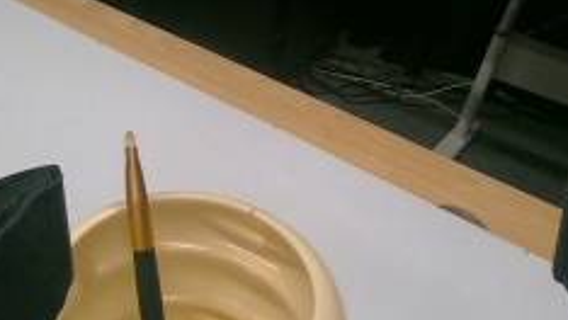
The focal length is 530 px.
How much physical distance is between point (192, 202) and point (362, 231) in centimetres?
17.3

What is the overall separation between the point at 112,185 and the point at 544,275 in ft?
0.922

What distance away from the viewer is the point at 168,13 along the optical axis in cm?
164.7

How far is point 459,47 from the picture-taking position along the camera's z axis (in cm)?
200.5

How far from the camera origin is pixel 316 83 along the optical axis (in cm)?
195.8

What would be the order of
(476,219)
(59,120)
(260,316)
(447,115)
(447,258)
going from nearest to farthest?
(260,316)
(447,258)
(59,120)
(476,219)
(447,115)

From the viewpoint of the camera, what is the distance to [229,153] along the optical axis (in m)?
0.385

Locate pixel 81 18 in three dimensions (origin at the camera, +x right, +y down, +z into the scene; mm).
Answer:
(-222, -155, 565)

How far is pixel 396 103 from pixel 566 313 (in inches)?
66.21

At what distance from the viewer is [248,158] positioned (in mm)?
386

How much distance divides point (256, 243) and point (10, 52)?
354 millimetres

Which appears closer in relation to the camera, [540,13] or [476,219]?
[476,219]

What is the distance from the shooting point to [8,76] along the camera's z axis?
414 mm

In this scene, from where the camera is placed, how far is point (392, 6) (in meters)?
2.032

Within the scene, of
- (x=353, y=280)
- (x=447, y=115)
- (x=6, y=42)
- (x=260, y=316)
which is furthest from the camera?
(x=447, y=115)

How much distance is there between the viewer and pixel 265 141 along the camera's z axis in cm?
40.6

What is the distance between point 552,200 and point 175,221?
5.468ft

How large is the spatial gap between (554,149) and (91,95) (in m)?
1.828

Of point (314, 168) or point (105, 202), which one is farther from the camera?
point (314, 168)

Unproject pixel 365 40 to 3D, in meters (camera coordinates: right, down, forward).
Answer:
(0.331, -0.492, 2.162)

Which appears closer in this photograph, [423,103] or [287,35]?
[287,35]

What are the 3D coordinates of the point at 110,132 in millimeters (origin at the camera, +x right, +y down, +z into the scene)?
(-127, -20, 381)

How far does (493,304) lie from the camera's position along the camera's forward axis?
0.312 meters
